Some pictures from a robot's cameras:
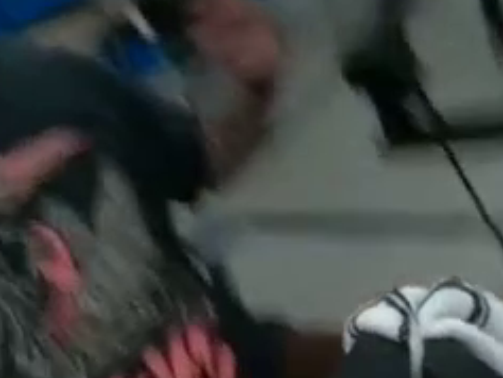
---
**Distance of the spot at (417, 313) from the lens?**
About 10 cm.

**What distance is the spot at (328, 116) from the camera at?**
The depth is 327 cm.

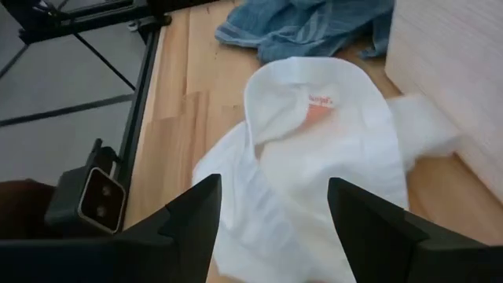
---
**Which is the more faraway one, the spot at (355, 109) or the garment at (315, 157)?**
The spot at (355, 109).

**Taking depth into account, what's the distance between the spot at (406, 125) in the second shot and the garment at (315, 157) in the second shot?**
8 cm or so.

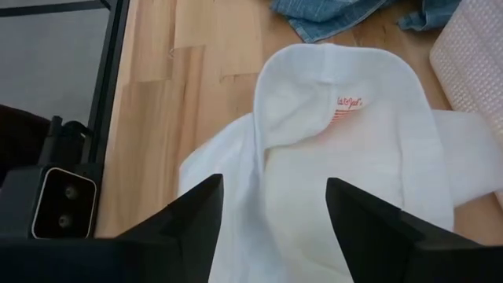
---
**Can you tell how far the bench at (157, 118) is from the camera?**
Close to 22 cm.

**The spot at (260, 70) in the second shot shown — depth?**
Close to 22 cm.

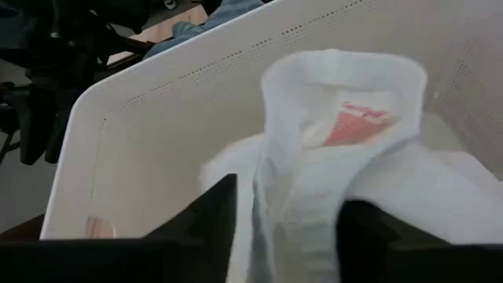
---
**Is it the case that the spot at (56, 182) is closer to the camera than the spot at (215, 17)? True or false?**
true

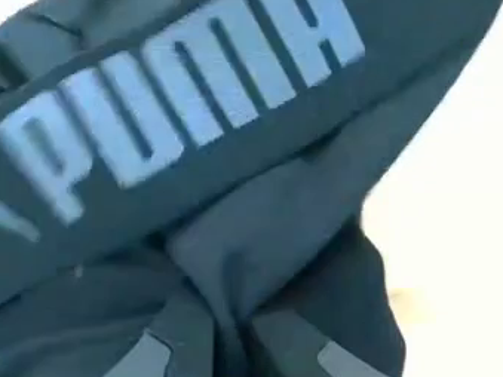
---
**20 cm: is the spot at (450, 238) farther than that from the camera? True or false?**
false

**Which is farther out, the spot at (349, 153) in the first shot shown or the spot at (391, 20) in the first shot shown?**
I think the spot at (349, 153) in the first shot shown.

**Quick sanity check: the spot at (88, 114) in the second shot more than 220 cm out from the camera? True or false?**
false

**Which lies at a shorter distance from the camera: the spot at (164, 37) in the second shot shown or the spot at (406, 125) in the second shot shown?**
The nearer one is the spot at (406, 125) in the second shot shown.

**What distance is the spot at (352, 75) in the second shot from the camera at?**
Roughly 21 cm from the viewpoint.

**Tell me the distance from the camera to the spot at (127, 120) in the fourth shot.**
The camera is 24 cm from the spot at (127, 120) in the fourth shot.

